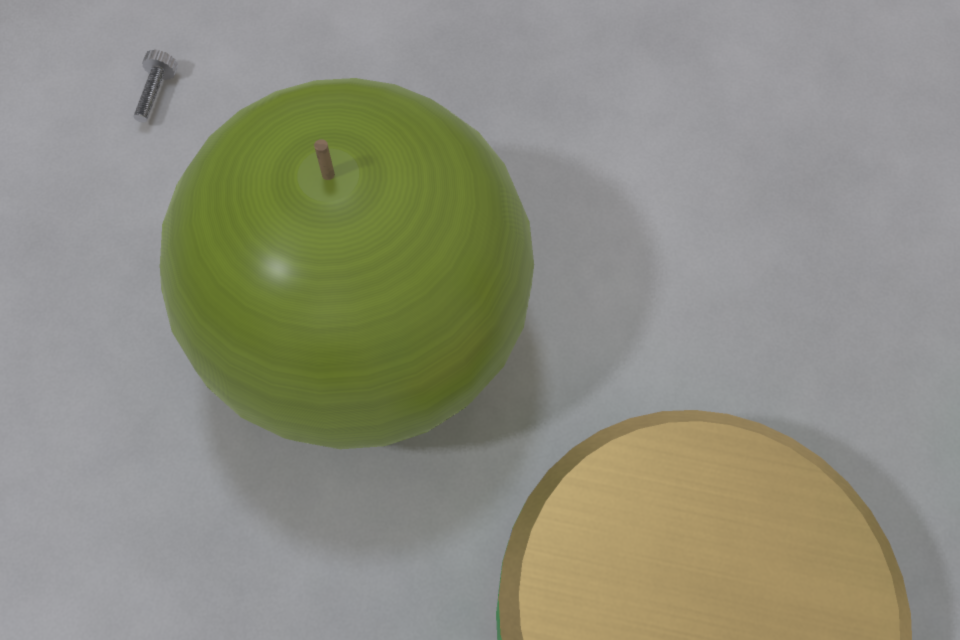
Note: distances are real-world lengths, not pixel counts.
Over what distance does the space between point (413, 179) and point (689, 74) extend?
0.445ft

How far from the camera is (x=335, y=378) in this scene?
0.197 metres

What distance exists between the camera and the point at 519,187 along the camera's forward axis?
0.284m

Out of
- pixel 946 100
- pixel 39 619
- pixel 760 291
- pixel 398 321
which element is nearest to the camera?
pixel 398 321

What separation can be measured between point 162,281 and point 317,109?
0.164 ft

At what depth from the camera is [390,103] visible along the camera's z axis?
20.9 cm

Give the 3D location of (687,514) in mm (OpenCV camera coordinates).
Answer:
(44, 41, 211)

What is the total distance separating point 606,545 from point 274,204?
97mm

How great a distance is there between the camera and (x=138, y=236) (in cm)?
27.7

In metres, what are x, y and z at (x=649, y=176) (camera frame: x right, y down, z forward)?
(0.048, -0.041, 0.286)

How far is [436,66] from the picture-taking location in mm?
301

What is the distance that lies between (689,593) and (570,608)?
0.025 meters

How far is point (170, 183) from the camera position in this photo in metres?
0.284

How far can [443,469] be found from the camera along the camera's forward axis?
0.251 m

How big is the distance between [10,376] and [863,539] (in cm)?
21.0

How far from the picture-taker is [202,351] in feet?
0.672

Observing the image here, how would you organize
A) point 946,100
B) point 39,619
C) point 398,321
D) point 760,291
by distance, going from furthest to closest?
point 946,100 > point 760,291 > point 39,619 > point 398,321

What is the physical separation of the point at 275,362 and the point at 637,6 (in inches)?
7.06

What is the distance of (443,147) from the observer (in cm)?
20.5

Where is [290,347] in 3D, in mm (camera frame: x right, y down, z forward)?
(-37, 5, 194)

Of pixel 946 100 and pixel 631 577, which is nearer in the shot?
pixel 631 577

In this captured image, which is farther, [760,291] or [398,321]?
[760,291]
